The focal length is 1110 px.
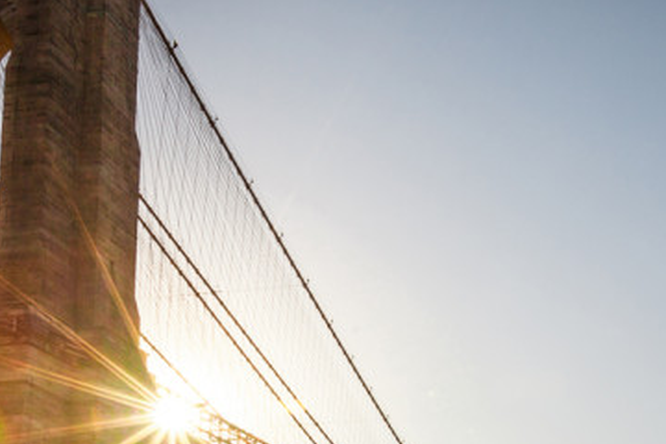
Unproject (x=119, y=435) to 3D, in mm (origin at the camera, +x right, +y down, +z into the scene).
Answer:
(-5636, 5741, 30286)

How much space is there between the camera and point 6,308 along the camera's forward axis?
28593mm

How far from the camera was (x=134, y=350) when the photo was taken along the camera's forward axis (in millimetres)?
31819

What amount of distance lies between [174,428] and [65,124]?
1015cm

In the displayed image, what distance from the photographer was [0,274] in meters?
29.6

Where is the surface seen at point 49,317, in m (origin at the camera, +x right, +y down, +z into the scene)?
(-7.02, 2.46, 29.04)

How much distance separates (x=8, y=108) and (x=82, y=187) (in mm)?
2690

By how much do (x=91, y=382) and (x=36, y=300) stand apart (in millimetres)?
2583

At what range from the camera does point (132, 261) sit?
3256cm

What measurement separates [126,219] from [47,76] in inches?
173

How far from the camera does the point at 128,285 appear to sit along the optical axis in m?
32.2

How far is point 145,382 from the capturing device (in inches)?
1265

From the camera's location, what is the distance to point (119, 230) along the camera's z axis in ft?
106

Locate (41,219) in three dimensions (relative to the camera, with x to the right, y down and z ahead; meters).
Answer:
(-7.30, 0.02, 29.79)

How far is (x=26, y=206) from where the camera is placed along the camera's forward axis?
2994cm

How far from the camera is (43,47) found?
31.5 meters
